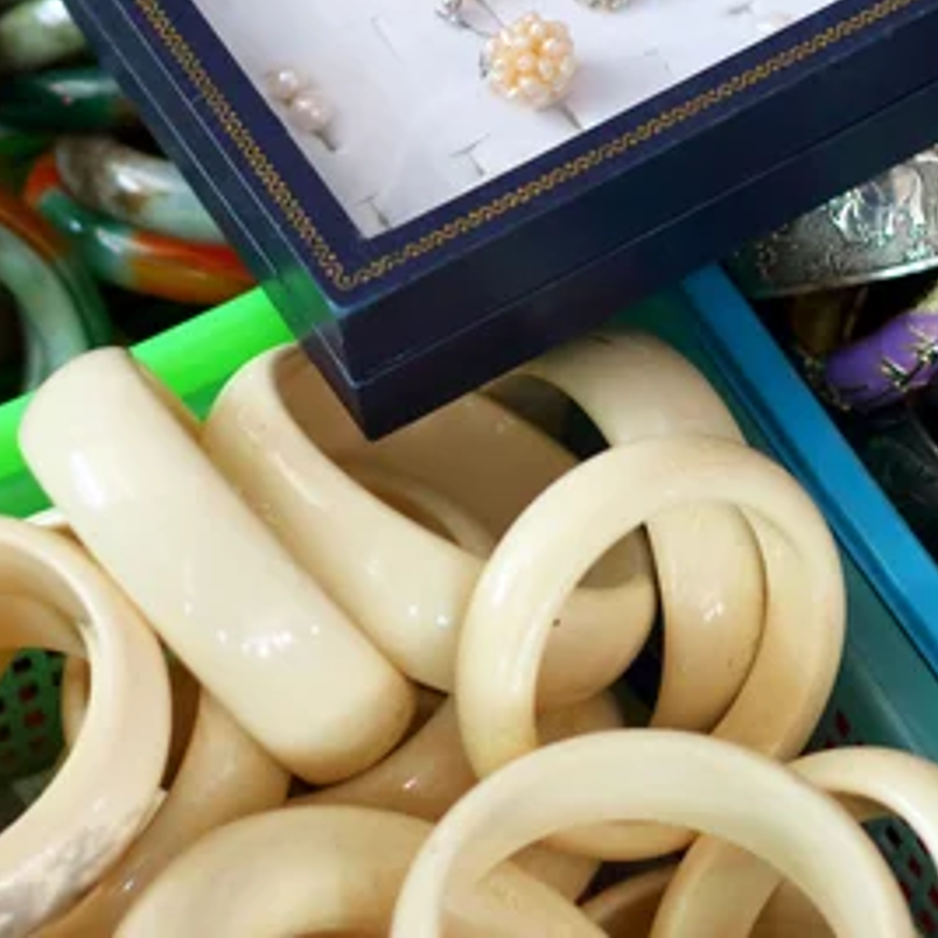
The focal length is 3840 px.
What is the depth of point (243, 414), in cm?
62.7
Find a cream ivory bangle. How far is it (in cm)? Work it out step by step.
Pixel: (397, 551)
Opposite edges: (215, 400), (635, 656)
Apparent size = sqrt((635 - 215)^2 + (656 - 400)^2) = 492 px
True size: about 7.9 cm
Depth = focal length * true size / apparent size = 3840 * 7.9 / 492 = 61.7 cm
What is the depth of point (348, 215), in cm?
64.0
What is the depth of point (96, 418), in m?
0.61
